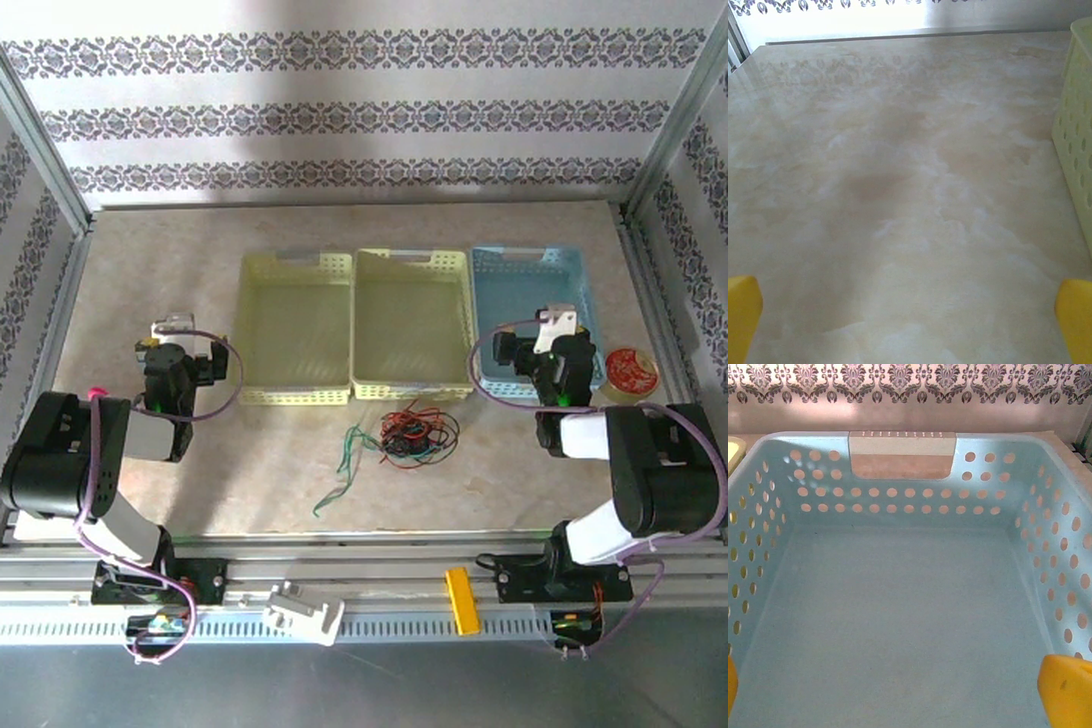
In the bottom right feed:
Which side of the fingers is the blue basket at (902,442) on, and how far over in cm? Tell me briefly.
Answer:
1.2 centimetres to the right.
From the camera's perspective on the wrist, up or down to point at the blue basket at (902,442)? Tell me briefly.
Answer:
Up, in its own frame.
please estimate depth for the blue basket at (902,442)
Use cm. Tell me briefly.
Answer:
The depth is 23.2 centimetres.
